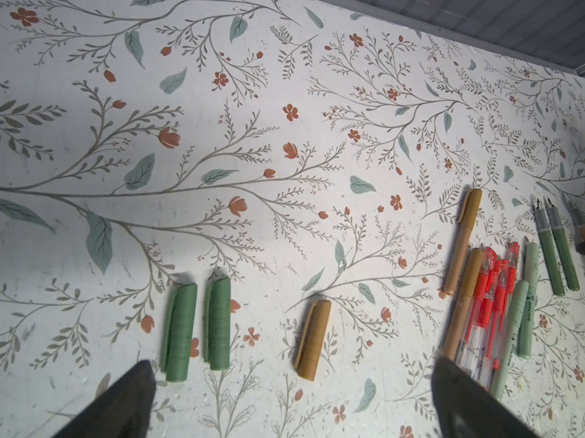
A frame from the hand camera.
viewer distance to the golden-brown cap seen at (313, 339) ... 21.8 cm
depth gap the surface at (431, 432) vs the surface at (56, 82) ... 4.9 cm
